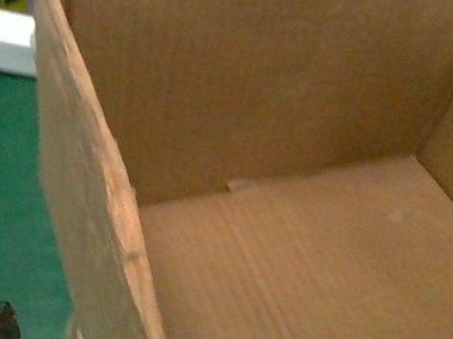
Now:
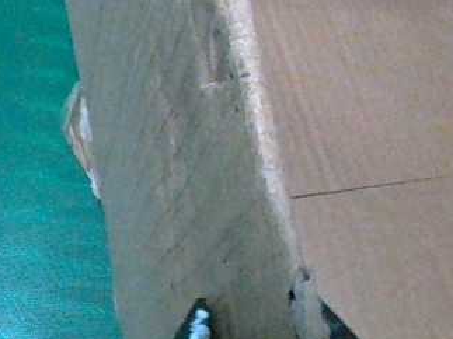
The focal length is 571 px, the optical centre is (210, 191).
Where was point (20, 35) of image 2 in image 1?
[20, 272]
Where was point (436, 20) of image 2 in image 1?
[371, 202]
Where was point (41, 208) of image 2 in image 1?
out of view
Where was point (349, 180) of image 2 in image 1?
out of view
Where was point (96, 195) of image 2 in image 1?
out of view
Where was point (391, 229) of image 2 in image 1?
out of view
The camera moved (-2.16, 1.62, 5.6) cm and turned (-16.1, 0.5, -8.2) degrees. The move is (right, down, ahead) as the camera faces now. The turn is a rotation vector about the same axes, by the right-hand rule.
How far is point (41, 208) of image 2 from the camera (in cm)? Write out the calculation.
In image 1: out of view, so can't triangulate
Depth ≈ 27.6 cm
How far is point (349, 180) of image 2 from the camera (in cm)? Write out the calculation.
In image 1: out of view, so can't triangulate
Depth ≈ 30.4 cm
